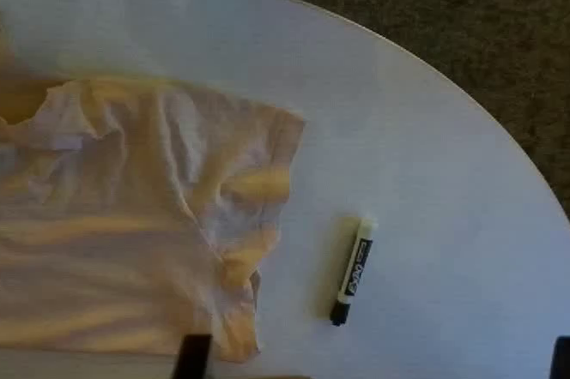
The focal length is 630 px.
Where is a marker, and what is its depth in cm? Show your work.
Position in the image: (348, 273)
Edges: (336, 325), (371, 219)
Span in the image = √((371 − 336)² + (325 − 219)²) = 112 px
Real span ≈ 12.2 cm
Distance from the camera = focal length × real span / span in the image = 630 × 12.2 / 112 = 68.6 cm
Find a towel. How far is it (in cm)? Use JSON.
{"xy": [23, 214], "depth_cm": 55.5}
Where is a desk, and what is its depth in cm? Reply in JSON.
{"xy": [451, 163], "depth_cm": 66.0}
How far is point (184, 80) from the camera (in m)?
0.551
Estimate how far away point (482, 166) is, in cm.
67.1
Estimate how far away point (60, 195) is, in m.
0.557
